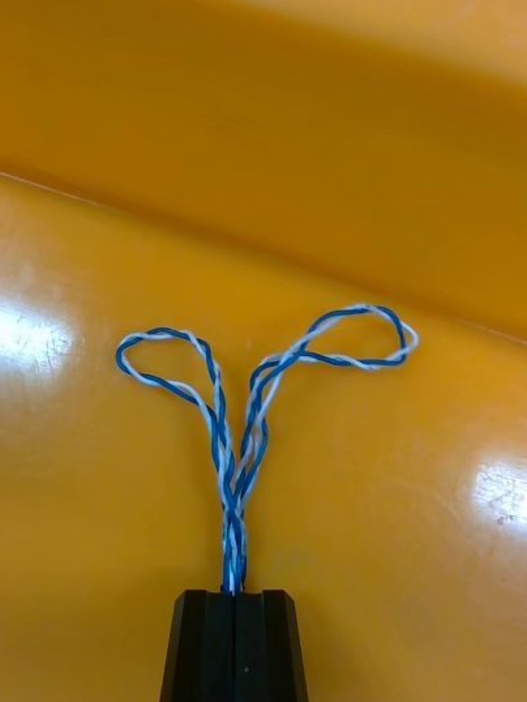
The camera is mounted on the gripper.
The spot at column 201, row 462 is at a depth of 11cm.
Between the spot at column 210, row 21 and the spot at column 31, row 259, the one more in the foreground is the spot at column 210, row 21.
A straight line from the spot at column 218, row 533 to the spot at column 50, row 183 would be 9cm long.
